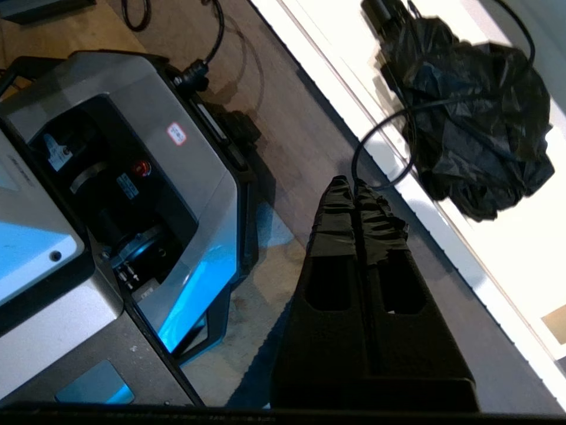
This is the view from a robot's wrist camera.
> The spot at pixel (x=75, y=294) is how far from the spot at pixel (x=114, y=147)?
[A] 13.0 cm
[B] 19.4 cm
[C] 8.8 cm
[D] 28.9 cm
D
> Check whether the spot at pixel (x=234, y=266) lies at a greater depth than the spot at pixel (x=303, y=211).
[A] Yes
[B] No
B
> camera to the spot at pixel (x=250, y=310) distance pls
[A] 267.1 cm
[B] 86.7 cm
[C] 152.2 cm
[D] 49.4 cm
B
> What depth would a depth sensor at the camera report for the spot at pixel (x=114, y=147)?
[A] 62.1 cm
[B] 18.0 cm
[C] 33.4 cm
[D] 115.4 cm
A
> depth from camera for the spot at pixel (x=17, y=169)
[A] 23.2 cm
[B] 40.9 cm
B
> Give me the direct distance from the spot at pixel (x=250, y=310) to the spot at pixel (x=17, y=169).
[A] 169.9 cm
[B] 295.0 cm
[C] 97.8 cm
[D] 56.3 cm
D
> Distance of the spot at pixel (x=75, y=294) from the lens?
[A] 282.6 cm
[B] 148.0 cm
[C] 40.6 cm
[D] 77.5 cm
C
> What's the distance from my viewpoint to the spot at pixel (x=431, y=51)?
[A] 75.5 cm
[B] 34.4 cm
B
